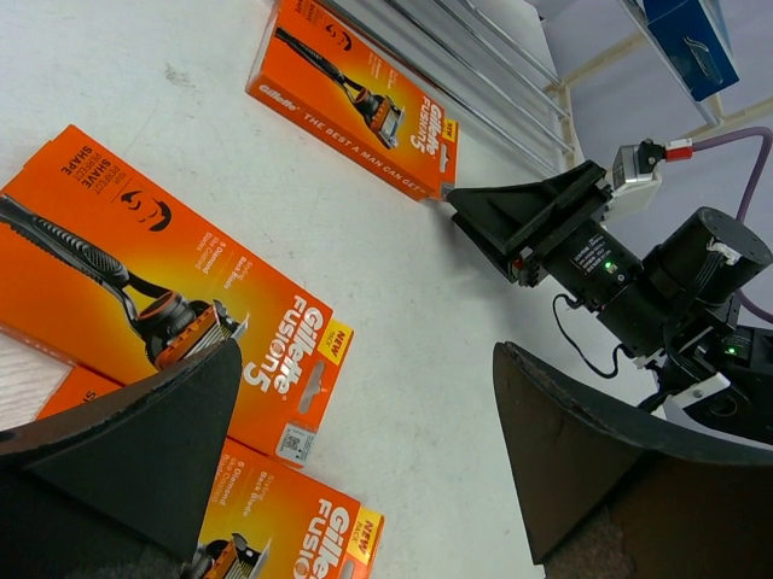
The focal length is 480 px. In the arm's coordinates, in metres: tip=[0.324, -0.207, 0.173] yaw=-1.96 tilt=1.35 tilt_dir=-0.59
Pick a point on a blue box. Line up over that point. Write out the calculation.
Blue box: at (689, 29)
Where the gripper would land: (188, 406)
Offset right in the picture ≈ 0.252 m
Offset up in the picture ≈ 0.289 m
Picture right, in the arm's axes = (cos(yaw), sin(yaw)) = (cos(-1.96), sin(-1.96)) = (-0.379, -0.925)
Picture up, in the arm's axes = (-sin(yaw), cos(yaw)) = (0.925, -0.379)
Move = offset right · picture right + offset up · picture up = 0.252 · (-0.379, -0.925) + 0.289 · (0.925, -0.379) = (0.172, -0.343) m
New position = tip + move = (0.324, -0.207) + (0.172, -0.343) = (0.496, -0.550) m
Length of the move = √(0.172² + (-0.343)²) = 0.384 m
Lined up already (within 0.02 m)? 0.384 ≥ 0.02, so no
